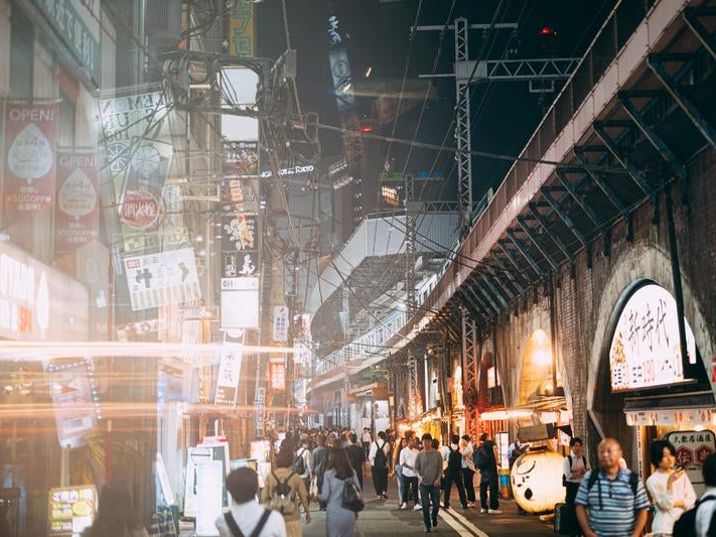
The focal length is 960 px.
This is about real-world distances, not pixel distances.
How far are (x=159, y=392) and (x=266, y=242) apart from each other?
55.6 feet

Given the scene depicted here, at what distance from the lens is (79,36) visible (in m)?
15.8

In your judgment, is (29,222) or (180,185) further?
(180,185)

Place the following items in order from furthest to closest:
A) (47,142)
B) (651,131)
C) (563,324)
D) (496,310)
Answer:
(496,310)
(563,324)
(651,131)
(47,142)

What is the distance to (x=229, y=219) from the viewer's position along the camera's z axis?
1201 inches

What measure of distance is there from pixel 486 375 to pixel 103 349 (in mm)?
18128

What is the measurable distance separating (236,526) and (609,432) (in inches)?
594

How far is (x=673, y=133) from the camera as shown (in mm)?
14655

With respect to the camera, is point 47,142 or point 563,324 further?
point 563,324

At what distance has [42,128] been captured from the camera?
1182 cm

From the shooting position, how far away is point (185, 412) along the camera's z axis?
26.9 metres

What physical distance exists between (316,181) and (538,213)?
469 inches

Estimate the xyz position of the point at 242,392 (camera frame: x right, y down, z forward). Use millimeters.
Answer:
(-4832, 5171, 39971)

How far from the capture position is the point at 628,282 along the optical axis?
18142 millimetres

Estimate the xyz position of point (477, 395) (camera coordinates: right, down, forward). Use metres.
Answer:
(4.18, 4.43, 33.27)

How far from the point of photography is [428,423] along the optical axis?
49.7m

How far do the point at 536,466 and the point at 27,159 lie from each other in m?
12.8

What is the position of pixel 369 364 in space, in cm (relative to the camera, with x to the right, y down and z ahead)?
(83, 712, 7112)

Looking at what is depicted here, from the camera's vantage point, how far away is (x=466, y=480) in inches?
1027

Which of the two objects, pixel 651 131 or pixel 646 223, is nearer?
pixel 651 131

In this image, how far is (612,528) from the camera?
8.25 meters

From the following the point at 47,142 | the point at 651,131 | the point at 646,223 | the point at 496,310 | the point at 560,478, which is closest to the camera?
the point at 47,142

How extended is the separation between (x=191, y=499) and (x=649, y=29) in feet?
34.4
